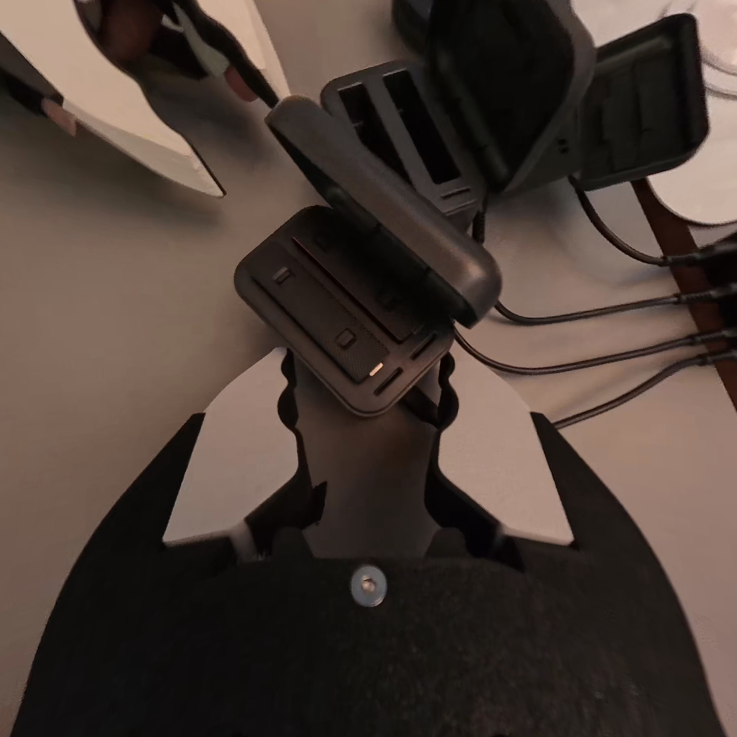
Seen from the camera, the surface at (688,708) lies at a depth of 4.1 centimetres.
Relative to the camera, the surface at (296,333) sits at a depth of 10.6 centimetres.
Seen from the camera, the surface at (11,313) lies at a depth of 15.9 centimetres.
